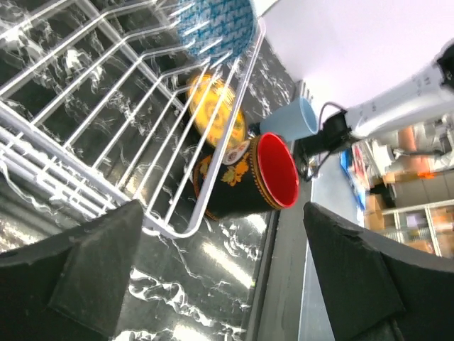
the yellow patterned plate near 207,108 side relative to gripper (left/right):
left
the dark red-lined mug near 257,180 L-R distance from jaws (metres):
0.037 to the right
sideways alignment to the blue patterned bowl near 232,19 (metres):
0.006 to the right
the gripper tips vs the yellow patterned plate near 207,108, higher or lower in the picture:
lower
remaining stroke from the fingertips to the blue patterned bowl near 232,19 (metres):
0.340
